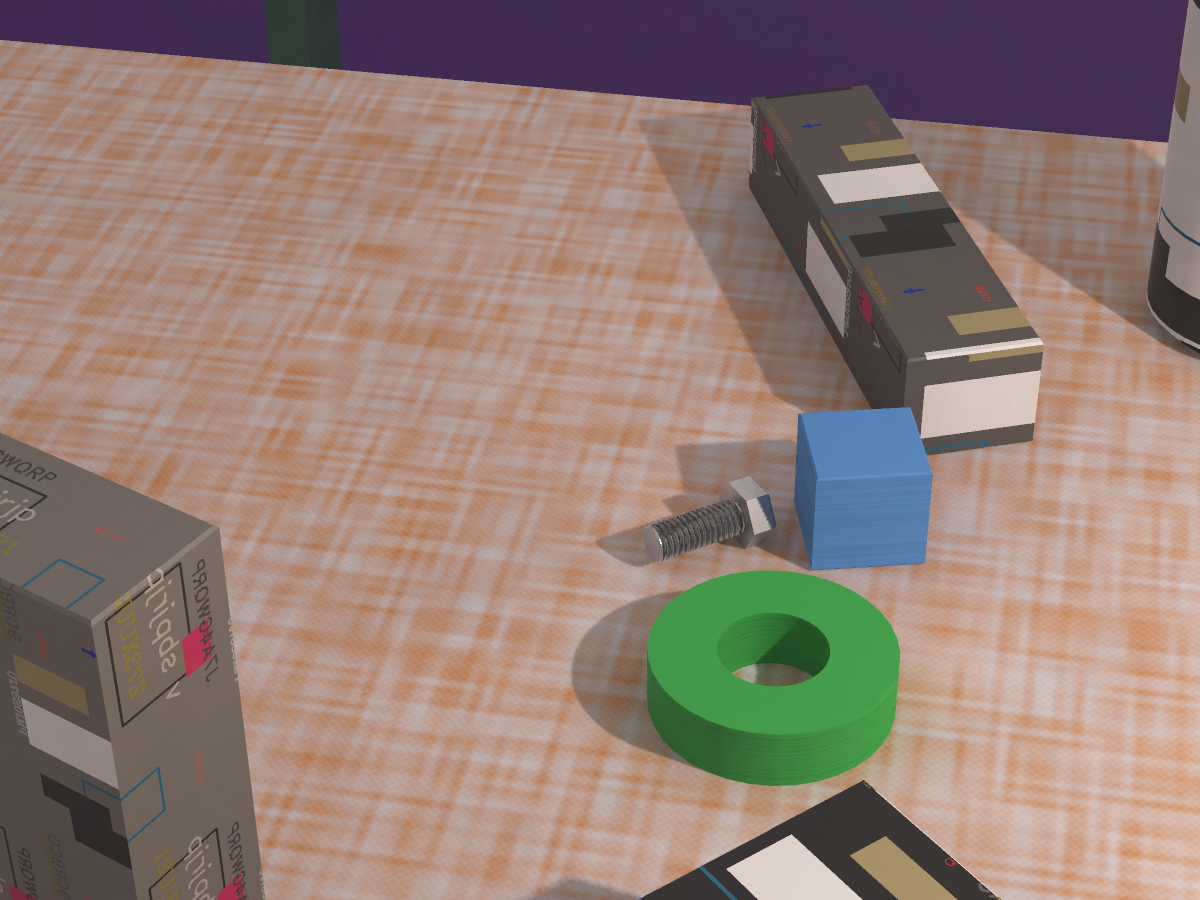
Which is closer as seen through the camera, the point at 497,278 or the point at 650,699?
the point at 650,699

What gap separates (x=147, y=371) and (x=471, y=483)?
132 millimetres

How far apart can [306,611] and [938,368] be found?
0.700ft

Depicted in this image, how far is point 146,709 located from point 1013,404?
1.223 feet

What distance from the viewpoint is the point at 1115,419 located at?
812 mm

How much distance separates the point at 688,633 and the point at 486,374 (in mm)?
174

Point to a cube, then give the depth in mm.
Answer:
(862, 488), 730 mm

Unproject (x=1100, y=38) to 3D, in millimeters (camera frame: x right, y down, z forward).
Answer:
(533, -438, 2597)

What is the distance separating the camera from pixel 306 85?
101.2cm

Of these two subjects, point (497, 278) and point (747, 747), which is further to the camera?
point (497, 278)

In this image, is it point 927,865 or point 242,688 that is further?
point 242,688

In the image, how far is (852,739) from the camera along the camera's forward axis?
26.36 inches

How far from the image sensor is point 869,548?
74.4 centimetres

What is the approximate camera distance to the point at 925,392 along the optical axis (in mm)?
780

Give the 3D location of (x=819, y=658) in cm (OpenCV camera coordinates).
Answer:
(6.3, 6.0, 70.1)

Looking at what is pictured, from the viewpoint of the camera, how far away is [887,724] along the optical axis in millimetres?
683

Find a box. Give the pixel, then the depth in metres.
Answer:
(893, 270), 0.815 metres

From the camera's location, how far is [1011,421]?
2.606 feet

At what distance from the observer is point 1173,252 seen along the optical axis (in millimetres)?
830
